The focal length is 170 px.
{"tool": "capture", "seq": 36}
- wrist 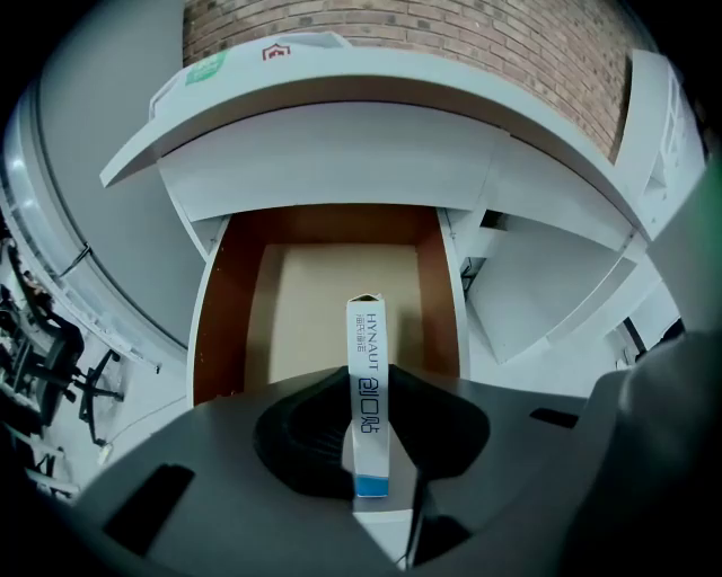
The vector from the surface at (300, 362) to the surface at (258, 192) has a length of 22.6 cm.
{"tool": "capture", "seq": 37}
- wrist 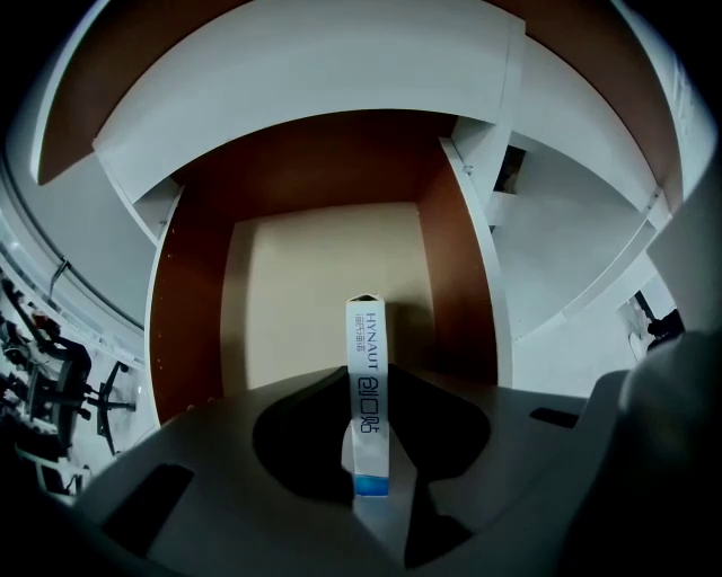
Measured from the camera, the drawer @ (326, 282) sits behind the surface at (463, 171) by 9.0 cm.
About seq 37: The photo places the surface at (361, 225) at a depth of 20.7 cm.
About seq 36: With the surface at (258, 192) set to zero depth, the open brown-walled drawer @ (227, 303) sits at 7.4 cm.
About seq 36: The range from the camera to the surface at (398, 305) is 25.9 cm.
